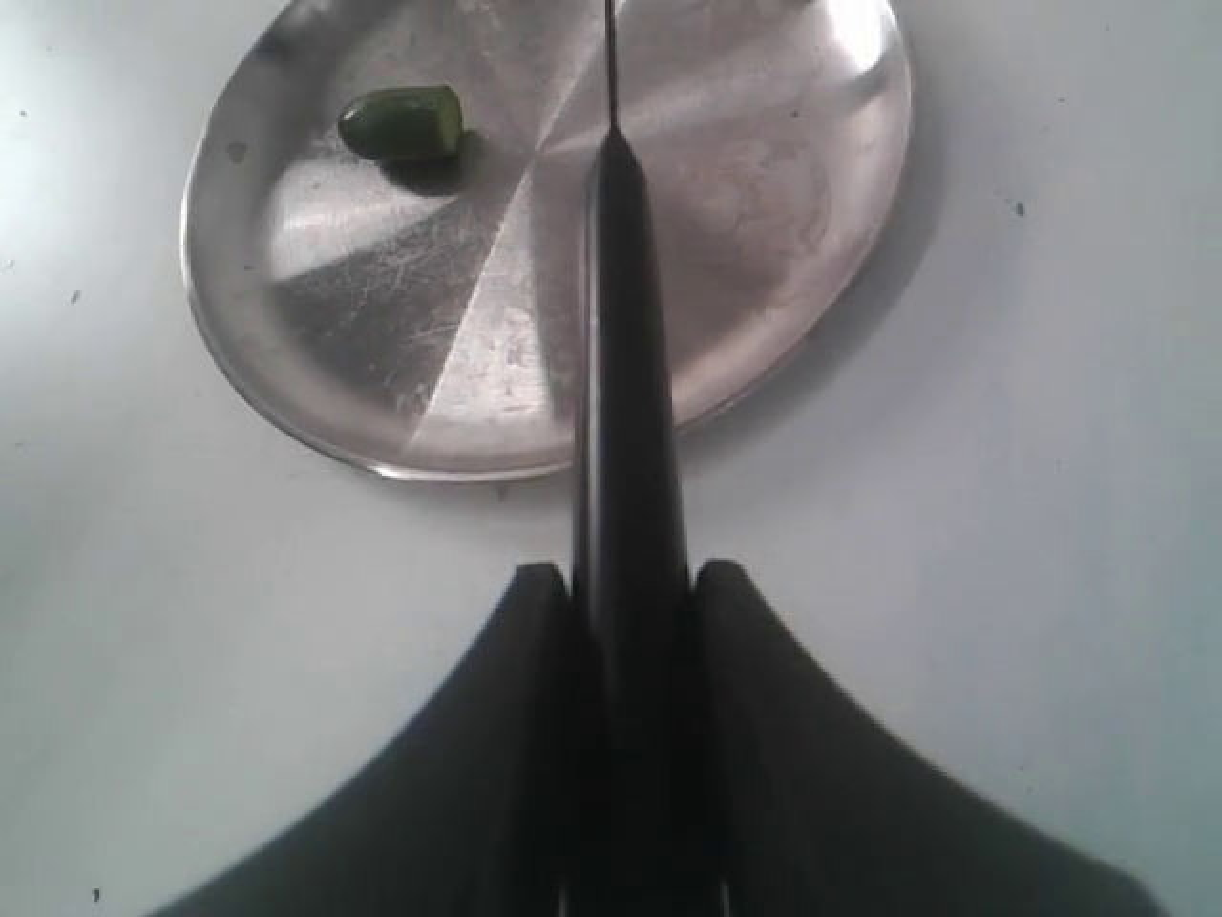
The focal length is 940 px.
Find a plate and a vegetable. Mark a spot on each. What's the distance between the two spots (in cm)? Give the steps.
Plate: at (762, 230), depth ≈ 31.2 cm
Vegetable: at (401, 121), depth ≈ 34.0 cm
Offset across the image ≈ 13.3 cm
Depth offset = 34.0 - 31.2 = 2.8 cm
Straight-line distance = sqrt(offset across the image^2 + depth offset^2) = sqrt(13.3^2 + 2.8^2) = 13.6 cm
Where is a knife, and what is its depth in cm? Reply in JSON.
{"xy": [627, 383], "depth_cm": 12.8}
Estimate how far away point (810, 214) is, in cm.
31.0
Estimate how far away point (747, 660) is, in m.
0.090
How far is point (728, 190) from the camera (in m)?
0.323
